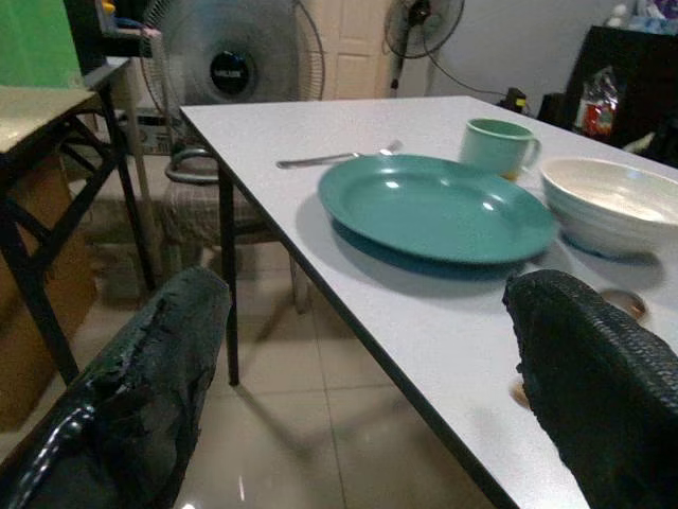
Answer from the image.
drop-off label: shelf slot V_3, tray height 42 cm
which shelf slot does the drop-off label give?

slot V_3

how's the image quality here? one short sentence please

it's a bit grainy and soft, with fairly dim indoor light.

What is the direct line distance between point (191, 238) and the white table near (424, 317) in m? Round it.

approximately 0.89m

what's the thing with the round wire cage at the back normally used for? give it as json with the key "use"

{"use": "blowing air to cool a room"}

Estimate the camera's range to the white table near (424, 317). (in m) Round it.

approximately 0.32m

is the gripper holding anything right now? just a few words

no, it's empty

